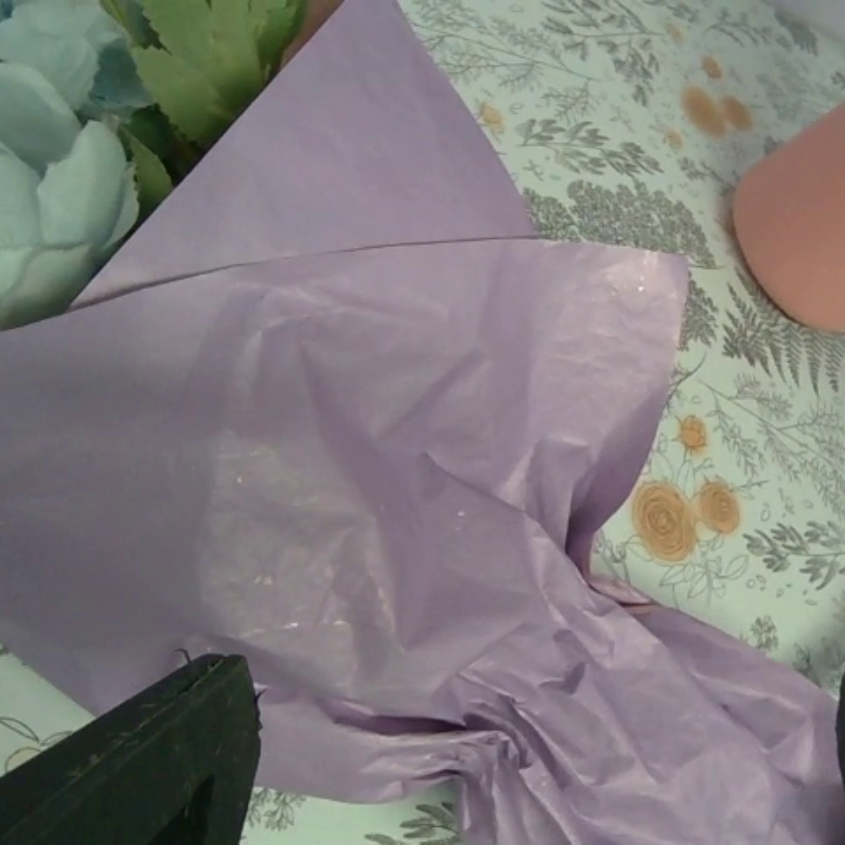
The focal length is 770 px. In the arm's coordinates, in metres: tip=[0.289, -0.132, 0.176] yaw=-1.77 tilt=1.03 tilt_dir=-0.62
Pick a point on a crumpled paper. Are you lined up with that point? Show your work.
Crumpled paper: pixel (492, 583)
Spot straight below the gripper: (225, 754)
Gap right in the picture ~ 0.051 m
Gap up in the picture ~ 0.044 m
Picture right, in the arm's axes = (cos(yaw), sin(yaw)) = (cos(-1.77), sin(-1.77)) = (-0.198, -0.980)
Picture up, in the arm's axes = (-sin(yaw), cos(yaw)) = (0.980, -0.198)
Move = gap right * picture right + gap up * picture up = 0.051 * (-0.198, -0.980) + 0.044 * (0.980, -0.198) = (0.033, -0.059) m
Goal = tip + move = (0.289, -0.132) + (0.033, -0.059) = (0.322, -0.191) m
Distance to move = sqrt(0.033**2 + (-0.059)**2) = 0.068 m
Lined up (within 0.02 m)? 0.068 >= 0.02, so no
